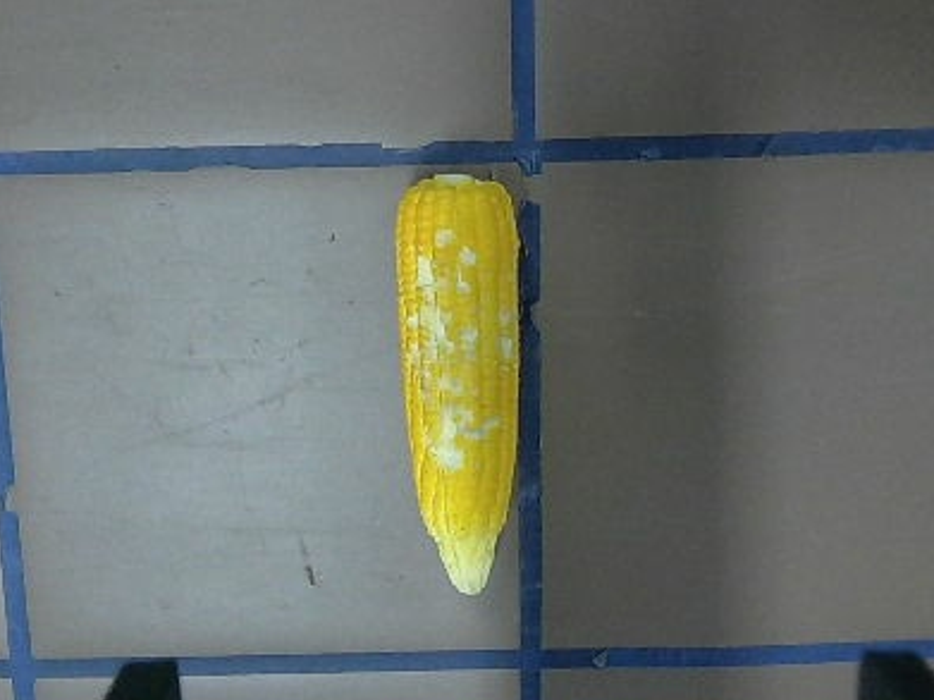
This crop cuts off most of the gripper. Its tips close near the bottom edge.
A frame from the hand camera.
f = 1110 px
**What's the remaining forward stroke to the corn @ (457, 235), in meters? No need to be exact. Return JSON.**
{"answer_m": 0.28}

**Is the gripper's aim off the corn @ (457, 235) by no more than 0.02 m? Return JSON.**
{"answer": false}

